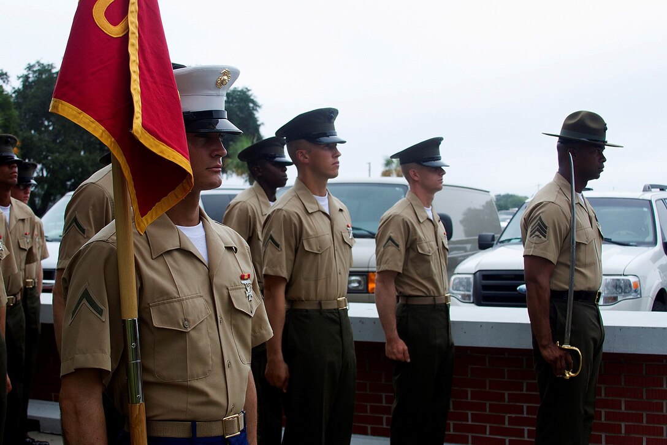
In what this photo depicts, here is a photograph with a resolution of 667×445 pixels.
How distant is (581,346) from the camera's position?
4031mm

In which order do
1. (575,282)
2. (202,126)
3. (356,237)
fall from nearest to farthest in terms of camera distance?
(202,126)
(575,282)
(356,237)

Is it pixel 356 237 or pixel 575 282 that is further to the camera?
pixel 356 237

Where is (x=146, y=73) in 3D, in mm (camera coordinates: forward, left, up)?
(2170, 579, 460)

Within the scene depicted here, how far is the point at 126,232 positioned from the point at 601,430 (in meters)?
3.71

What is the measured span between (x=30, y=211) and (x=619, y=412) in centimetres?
511

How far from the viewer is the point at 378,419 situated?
5.20 metres

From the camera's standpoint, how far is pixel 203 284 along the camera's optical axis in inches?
95.7

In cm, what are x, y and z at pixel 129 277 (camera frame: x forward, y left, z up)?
(214, 62, -17)

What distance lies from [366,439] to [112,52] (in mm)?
3808

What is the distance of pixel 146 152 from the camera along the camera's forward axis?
7.32ft

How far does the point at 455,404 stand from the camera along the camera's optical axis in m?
5.03

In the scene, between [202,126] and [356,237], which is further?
[356,237]

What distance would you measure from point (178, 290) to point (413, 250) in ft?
9.23

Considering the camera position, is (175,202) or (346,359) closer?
(175,202)

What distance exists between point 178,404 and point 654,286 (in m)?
5.56

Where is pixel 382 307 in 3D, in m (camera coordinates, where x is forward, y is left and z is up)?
(4.70, -0.33, -0.57)

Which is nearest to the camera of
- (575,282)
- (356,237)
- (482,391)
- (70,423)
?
(70,423)

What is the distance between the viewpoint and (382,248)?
16.1 feet

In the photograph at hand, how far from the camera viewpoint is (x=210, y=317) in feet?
7.88

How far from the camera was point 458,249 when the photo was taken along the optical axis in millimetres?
10422

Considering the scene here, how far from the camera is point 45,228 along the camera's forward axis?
30.9 ft

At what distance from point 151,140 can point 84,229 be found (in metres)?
1.92
